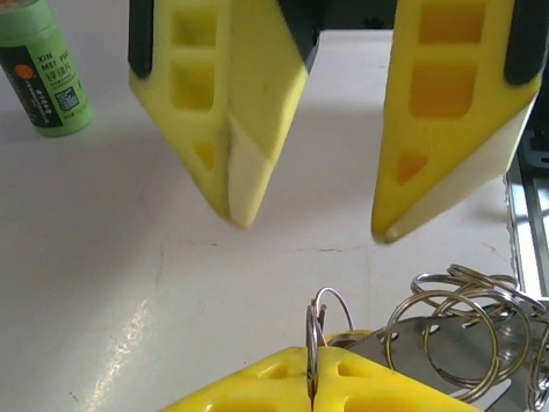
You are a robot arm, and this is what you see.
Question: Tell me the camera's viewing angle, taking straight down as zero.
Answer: 45°.

